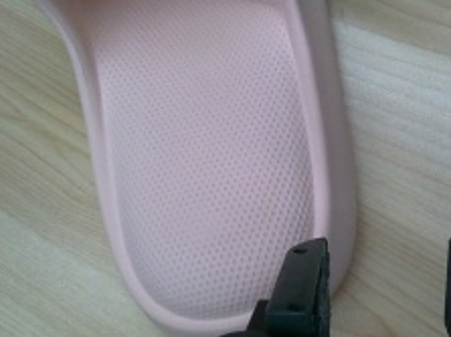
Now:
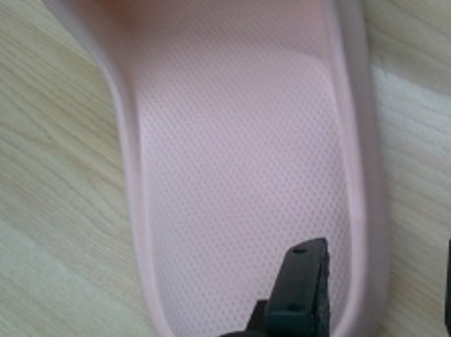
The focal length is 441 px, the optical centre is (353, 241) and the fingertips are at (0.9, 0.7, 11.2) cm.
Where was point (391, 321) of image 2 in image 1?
[361, 268]
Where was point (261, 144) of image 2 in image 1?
[221, 99]
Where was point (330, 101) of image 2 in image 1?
[286, 49]
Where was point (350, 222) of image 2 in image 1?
[313, 178]
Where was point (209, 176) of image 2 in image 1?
[170, 133]
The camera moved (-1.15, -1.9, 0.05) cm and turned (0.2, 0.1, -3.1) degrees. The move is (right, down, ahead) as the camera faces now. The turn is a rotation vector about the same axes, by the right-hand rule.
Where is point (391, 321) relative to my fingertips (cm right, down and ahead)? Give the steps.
Same point in image 1: (361, 268)
Lens distortion: small
Without the rotation = (361, 268) rotated by (-0.2, -0.1, 3.1) degrees = (359, 270)
Shift in y = 270 - 321 = -51 px
Pixels from centre = 270 - 241 = 29 px
Depth = (focal length · move down - pixels from centre · move ahead) / shift = (441 · (-1.9) - 29 · 0.05) / (-51) = (-837.9 - 1.45) / (-51) = -839.35 / (-51) = 16.5 cm
Right of the camera = (x - centre x) · depth / focal length = (391 - 353) · 16.5 / 441 = 1.4 cm
Down from the camera = (y - centre y) · depth / focal length = (321 - 241) · 16.5 / 441 = 3.0 cm
Offset = (right, down, depth) - fingertips = (1.4, 3.0, 16.5) - (0.9, 0.7, 11.2) = (0.5, 2.3, 5.3) cm
Between the fingers? no
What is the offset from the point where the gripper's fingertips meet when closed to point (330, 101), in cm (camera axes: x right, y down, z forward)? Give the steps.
Same point in image 1: (286, 49)
Lens distortion: small
Without the rotation = (286, 49) rotated by (-0.2, -0.1, 3.1) degrees = (296, 47)
Shift in y = 47 - 101 = -54 px
Pixels from centre = 47 - 241 = -194 px
Depth = (focal length · move down - pixels from centre · move ahead) / shift = (441 · (-1.9) - (-194) · 0.05) / (-54) = (-837.9 - (-9.7)) / (-54) = -828.2 / (-54) = 15.3 cm
Right of the camera = (x - centre x) · depth / focal length = (330 - 353) · 15.3 / 441 = -0.8 cm
Down from the camera = (y - centre y) · depth / focal length = (101 - 241) · 15.3 / 441 = -4.9 cm
Offset = (right, down, depth) - fingertips = (-0.8, -4.9, 15.3) - (0.9, 0.7, 11.2) = (-1.7, -5.6, 4.1) cm
Between the fingers? no
